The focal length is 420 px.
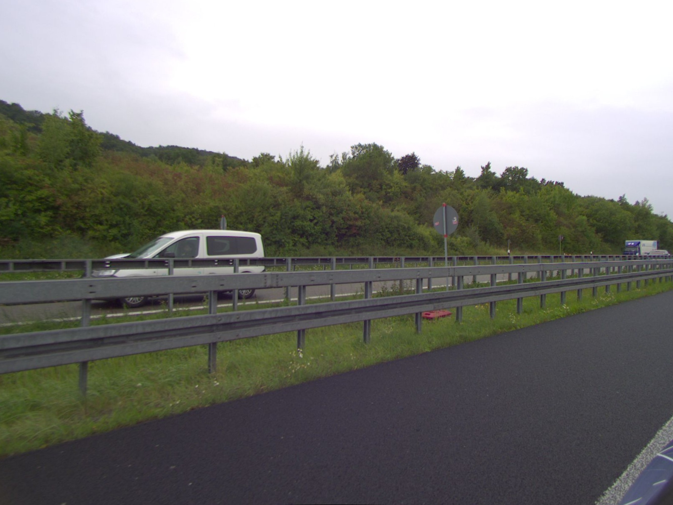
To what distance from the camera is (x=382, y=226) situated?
31497 mm

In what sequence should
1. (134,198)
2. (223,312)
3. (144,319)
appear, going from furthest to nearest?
(134,198)
(223,312)
(144,319)

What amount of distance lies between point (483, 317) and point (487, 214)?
6134 centimetres

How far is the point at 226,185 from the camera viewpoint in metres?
25.5

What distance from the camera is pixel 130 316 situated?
25.7 ft

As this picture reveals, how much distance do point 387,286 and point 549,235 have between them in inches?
3001

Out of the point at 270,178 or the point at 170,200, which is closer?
the point at 170,200

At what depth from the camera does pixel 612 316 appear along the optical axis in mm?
9654

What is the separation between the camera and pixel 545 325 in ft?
27.8

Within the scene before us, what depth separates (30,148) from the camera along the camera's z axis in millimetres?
20745

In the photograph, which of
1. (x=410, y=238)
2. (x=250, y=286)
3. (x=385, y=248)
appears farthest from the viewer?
(x=410, y=238)

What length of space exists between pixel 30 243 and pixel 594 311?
2056 centimetres

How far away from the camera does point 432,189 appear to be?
73440 mm

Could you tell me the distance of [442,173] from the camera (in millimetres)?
77797

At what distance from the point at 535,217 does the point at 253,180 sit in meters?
65.1

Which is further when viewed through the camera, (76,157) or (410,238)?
(410,238)

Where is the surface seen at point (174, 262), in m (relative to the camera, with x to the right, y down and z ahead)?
(-3.10, 0.19, 7.98)

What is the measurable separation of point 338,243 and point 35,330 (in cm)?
2337

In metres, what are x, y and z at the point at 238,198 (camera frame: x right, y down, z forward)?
(-5.61, -3.01, 23.96)

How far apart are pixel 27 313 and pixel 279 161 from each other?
94.5 ft

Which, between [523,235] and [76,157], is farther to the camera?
[523,235]

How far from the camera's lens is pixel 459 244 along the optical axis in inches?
1468

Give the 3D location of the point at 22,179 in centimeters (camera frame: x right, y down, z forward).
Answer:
(-1325, -295, 1754)
